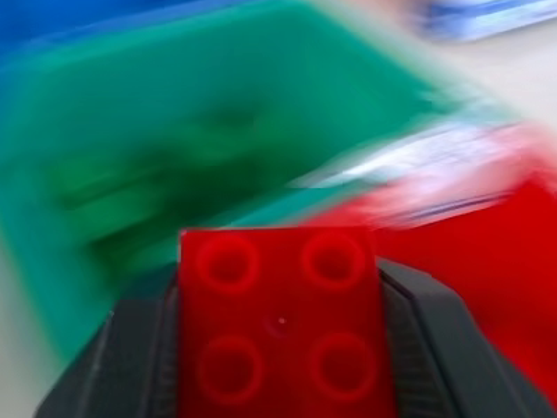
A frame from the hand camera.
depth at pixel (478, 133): 20 centimetres
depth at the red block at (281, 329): 8 centimetres
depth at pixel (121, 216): 21 centimetres
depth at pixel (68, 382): 6 centimetres
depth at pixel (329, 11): 25 centimetres
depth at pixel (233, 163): 24 centimetres
